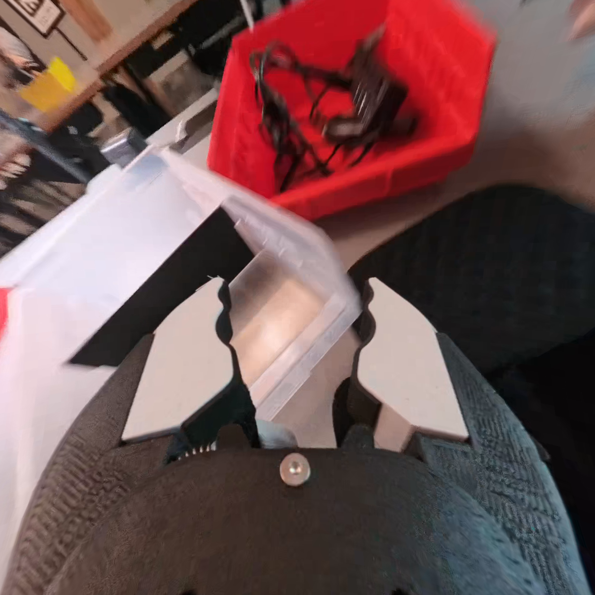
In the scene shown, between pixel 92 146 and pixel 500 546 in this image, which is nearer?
pixel 500 546

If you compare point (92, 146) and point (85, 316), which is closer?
point (85, 316)

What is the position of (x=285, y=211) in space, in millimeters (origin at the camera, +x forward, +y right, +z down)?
(244, -12, -84)

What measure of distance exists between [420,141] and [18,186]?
2.097 metres

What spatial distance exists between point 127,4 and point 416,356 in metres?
3.817

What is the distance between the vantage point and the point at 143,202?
30.9 cm

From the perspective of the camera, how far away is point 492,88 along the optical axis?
0.886 feet

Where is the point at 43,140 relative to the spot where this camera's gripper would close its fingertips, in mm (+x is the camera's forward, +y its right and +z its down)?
(402, -555, -332)

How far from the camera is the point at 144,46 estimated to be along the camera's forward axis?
126.0 centimetres

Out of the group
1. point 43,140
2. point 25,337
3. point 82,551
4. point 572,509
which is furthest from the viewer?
point 43,140

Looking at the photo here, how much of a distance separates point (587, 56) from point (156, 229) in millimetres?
504

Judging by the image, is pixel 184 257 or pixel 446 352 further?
pixel 184 257

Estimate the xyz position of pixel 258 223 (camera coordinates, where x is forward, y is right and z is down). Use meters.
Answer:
(0.193, -0.030, -0.057)

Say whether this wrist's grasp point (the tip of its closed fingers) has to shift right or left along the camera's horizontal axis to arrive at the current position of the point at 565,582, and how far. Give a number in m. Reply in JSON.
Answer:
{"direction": "right", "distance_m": 0.043}

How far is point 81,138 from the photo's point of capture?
137.4cm

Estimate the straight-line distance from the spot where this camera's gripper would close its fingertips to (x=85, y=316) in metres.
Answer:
0.291

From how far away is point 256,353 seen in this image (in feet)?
0.769

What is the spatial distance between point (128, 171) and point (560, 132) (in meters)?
0.424

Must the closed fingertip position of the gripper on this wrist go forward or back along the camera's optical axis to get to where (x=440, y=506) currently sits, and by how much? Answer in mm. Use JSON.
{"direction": "back", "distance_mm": 99}

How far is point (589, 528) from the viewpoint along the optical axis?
116mm

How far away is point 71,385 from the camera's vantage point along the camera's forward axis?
22.2 cm

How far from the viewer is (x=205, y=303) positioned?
104 millimetres

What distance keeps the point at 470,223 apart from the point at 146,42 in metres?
1.847

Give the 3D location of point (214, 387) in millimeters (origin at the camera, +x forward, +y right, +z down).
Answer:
(70, -23, 25)

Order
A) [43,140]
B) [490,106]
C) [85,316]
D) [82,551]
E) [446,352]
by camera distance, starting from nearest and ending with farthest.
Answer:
[82,551]
[446,352]
[490,106]
[85,316]
[43,140]

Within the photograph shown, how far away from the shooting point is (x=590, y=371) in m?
0.138

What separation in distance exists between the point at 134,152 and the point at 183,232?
0.277 metres
